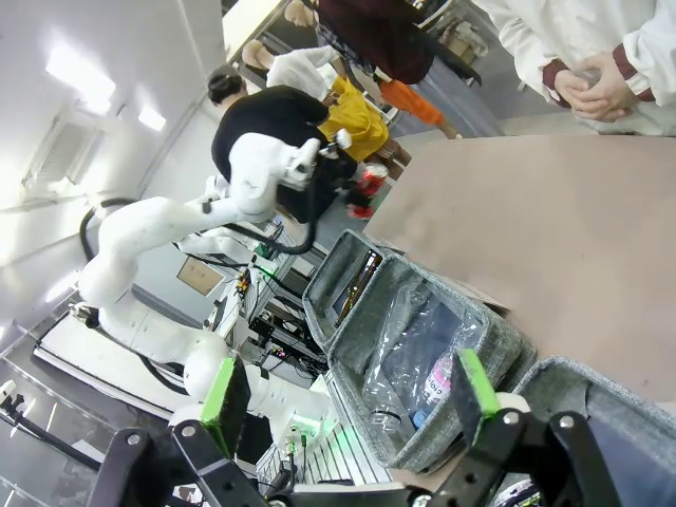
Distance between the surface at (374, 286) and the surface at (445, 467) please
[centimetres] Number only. 31.2
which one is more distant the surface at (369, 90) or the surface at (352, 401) surface at (369, 90)
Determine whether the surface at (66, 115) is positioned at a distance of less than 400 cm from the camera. yes
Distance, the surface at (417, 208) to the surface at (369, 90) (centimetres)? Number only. 196.4
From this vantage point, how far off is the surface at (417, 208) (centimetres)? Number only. 88.4
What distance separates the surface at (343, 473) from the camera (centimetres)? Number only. 77.3
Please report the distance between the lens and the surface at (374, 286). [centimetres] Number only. 63.2
